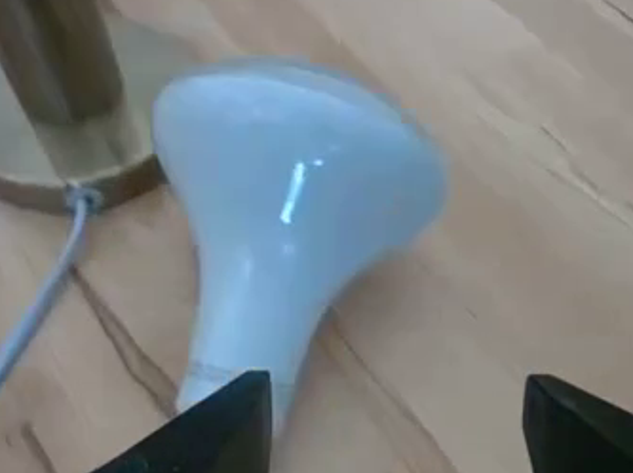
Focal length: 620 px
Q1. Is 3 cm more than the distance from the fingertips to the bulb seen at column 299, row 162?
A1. Nope.

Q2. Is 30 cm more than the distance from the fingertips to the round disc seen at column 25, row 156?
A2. Yep.

